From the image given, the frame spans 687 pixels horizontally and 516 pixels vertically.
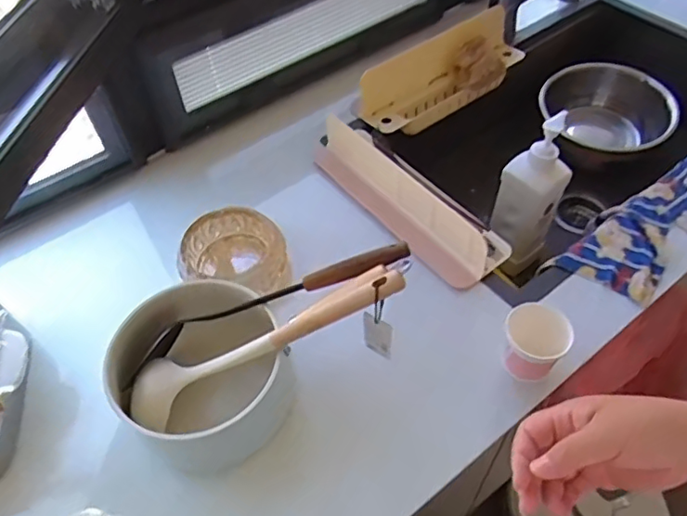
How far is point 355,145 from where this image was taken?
859 millimetres

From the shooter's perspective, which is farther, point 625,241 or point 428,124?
point 428,124

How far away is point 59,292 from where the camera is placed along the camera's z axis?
107.0 cm

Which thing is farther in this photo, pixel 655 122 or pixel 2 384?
pixel 655 122

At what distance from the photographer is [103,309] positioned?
1.113 metres

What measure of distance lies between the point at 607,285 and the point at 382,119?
457 mm

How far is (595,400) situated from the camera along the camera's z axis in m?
0.414

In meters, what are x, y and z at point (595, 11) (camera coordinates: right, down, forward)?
(0.518, -0.506, 1.163)

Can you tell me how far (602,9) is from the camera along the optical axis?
1.161 metres

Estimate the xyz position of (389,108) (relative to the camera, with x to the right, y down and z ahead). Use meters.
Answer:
(0.083, -0.270, 1.021)

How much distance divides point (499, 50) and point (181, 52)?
0.601 metres

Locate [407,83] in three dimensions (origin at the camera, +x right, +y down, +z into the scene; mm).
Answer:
(116, -319, 1033)

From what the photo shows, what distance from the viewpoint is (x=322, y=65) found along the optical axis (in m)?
1.101

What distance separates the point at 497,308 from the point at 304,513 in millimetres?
350

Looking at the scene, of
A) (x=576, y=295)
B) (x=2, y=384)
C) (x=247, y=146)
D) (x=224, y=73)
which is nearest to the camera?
(x=2, y=384)

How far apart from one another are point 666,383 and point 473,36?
64.6cm

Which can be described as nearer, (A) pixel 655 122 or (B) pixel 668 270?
(B) pixel 668 270

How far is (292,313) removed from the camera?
627 mm

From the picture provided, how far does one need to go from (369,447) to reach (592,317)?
1.100ft

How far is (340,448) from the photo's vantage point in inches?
26.24

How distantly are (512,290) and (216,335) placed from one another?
0.393m

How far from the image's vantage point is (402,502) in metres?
0.636

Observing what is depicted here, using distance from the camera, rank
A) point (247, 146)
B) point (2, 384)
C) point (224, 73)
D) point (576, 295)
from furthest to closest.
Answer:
point (247, 146), point (224, 73), point (576, 295), point (2, 384)
